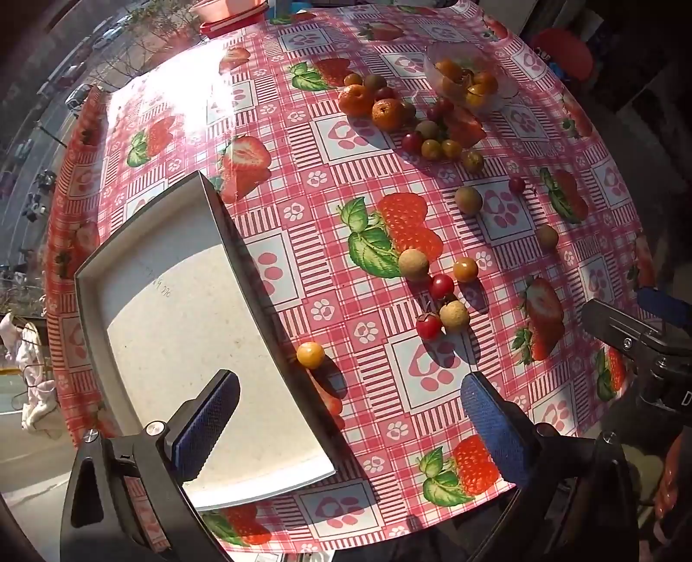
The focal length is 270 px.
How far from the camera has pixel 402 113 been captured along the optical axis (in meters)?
0.215

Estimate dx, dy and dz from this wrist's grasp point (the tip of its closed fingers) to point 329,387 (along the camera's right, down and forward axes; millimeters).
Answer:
(-16, 42, 82)

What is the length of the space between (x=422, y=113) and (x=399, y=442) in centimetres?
34.2

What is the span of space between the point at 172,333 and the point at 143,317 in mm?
43

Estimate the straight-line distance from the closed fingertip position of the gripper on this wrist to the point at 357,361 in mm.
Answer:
87

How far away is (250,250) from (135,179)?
0.701 feet

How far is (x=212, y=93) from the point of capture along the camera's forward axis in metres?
0.248

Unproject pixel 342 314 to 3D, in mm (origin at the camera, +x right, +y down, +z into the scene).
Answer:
(-5, 16, 219)

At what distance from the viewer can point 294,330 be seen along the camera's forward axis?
21.8 centimetres

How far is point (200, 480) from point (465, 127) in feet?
1.590

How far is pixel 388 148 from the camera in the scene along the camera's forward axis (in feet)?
0.781

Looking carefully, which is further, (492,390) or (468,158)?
(468,158)

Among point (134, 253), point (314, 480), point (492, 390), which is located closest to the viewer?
point (492, 390)

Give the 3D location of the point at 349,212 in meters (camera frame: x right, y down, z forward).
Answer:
(0.001, -0.073, 0.229)

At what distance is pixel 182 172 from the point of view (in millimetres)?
234

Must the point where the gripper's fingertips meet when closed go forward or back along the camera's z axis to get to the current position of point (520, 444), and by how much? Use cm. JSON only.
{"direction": "back", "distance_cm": 7.4}

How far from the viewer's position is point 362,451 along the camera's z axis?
20.6 cm

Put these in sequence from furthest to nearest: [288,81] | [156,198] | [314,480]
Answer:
[288,81]
[156,198]
[314,480]

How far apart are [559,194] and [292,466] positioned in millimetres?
420

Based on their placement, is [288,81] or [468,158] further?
[288,81]

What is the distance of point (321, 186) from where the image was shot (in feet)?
0.760

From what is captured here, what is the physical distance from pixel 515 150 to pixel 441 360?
26.3 cm

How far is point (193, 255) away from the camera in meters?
0.218

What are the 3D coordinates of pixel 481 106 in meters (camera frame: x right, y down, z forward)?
(0.154, -0.220, 0.225)

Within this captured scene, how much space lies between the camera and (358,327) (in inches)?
8.59

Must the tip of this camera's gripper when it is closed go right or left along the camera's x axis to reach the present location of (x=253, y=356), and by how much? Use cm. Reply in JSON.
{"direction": "left", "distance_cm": 8.0}

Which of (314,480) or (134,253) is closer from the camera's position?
(314,480)
